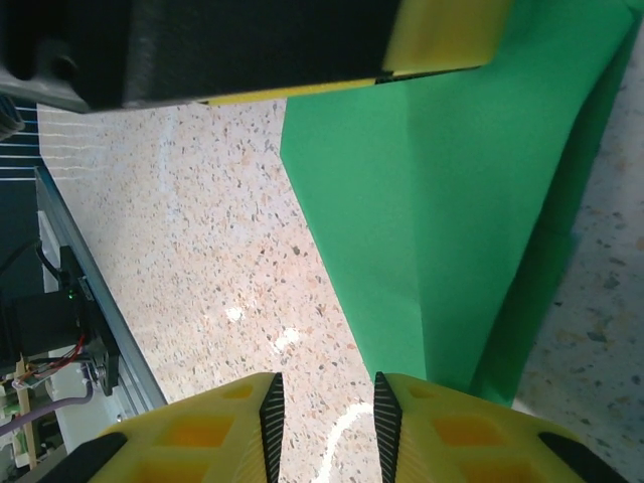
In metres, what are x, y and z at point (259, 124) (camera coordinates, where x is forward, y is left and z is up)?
(0.157, 0.026, 0.049)

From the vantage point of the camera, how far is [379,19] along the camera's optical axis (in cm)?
5.1

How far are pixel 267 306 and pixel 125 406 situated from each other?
0.305m

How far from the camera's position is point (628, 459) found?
0.079m

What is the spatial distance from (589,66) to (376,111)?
53 mm

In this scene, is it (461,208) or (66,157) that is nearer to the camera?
(461,208)

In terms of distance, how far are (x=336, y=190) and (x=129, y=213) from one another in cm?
22.6

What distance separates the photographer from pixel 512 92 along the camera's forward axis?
0.274 feet

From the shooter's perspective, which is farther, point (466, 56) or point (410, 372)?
point (410, 372)

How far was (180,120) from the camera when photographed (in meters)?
0.211

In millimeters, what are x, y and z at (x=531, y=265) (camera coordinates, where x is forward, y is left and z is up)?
(87, -46, -4)

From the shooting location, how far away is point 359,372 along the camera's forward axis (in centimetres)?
13.4

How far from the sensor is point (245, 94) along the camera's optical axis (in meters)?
0.051

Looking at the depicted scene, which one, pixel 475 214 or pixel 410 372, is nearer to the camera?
pixel 475 214

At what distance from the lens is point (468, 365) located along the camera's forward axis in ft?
0.334

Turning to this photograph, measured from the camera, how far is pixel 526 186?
0.085 metres

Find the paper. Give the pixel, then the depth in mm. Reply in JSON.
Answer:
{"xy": [453, 181], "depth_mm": 97}

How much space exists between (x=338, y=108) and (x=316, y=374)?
0.098 m
